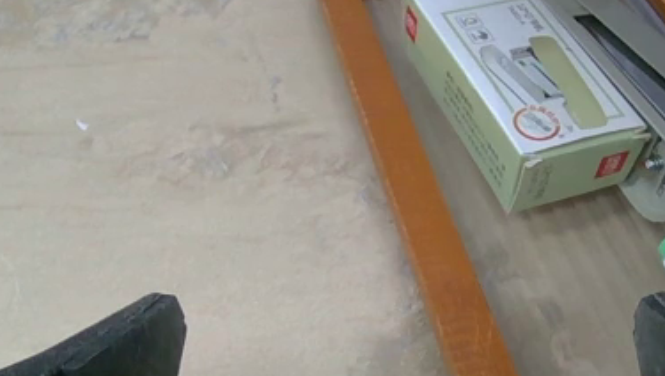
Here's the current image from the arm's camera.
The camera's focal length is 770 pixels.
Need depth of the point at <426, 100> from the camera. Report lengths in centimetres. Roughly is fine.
36 cm
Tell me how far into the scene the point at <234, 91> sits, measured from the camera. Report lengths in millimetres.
375 mm
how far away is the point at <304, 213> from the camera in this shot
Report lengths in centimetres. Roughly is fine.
32 cm
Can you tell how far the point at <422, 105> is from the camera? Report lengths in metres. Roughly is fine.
0.35 m
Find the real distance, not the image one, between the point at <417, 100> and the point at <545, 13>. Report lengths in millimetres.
71 mm
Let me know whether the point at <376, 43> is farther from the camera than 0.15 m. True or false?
true
